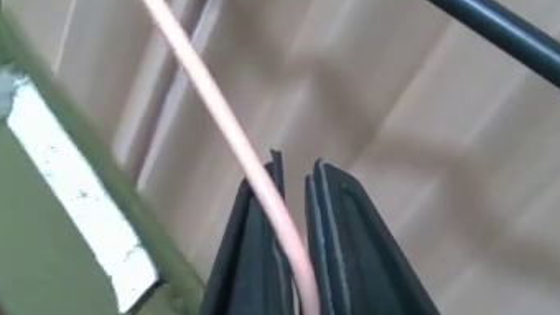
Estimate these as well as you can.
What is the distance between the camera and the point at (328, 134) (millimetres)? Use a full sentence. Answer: Measured from the camera, the point at (328, 134) is 700 mm away.
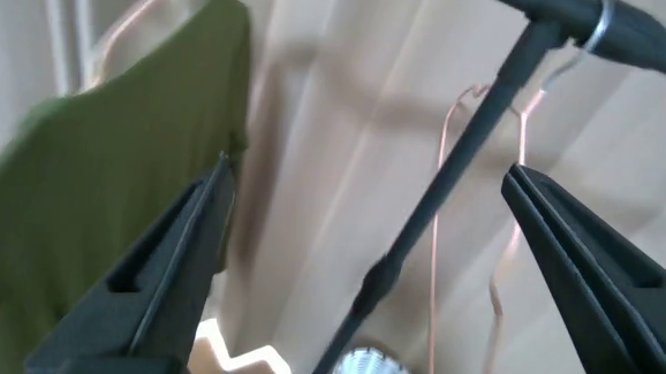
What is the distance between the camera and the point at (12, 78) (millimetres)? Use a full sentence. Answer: Measured from the camera, the point at (12, 78) is 602 mm away.
